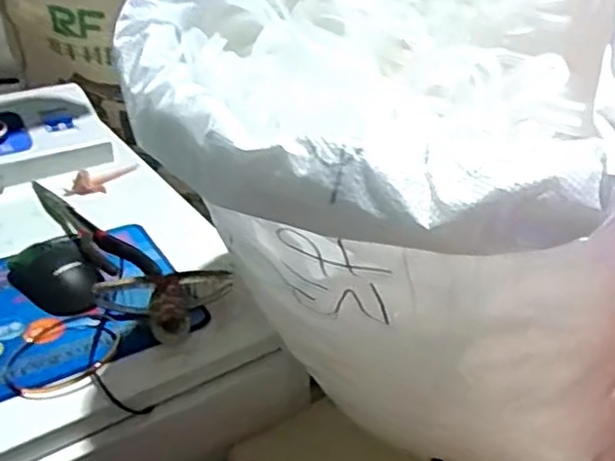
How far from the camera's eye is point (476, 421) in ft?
1.62

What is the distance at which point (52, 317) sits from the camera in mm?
637

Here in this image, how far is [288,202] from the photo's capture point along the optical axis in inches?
13.47

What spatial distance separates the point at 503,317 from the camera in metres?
0.39

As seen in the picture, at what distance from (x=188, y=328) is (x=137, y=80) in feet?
0.90

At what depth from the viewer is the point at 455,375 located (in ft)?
1.46

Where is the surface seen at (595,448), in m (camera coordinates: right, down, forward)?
(0.263, 0.198, 0.572)

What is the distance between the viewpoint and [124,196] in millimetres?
846

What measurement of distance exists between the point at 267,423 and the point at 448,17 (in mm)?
416

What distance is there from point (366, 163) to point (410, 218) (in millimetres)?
34

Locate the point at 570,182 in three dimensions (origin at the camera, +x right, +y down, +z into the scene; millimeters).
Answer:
(122, -22, 298)

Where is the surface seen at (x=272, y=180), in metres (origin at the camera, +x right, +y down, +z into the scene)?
(-0.016, -0.024, 0.336)

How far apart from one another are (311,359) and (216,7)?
0.28 m

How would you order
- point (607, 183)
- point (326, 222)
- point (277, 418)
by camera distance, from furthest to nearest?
point (277, 418), point (326, 222), point (607, 183)

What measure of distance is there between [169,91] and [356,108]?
0.382 feet

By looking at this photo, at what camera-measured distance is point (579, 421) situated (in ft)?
1.72

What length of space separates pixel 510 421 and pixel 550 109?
0.24 meters

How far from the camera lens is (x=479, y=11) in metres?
0.48

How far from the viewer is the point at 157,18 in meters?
0.44

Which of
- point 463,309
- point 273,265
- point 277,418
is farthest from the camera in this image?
point 277,418

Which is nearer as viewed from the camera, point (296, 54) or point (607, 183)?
point (607, 183)

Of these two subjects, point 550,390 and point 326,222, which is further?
point 550,390

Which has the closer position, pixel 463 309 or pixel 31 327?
pixel 463 309
